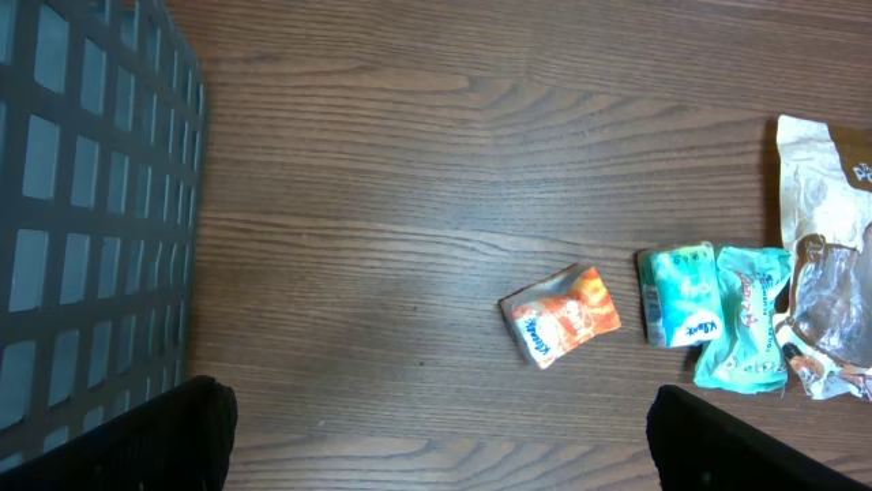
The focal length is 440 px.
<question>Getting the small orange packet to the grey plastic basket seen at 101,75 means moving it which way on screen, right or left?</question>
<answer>Left</answer>
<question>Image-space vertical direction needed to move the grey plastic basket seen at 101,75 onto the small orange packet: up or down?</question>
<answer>Down</answer>
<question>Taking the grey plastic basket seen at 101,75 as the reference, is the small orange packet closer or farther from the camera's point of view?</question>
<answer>Farther</answer>
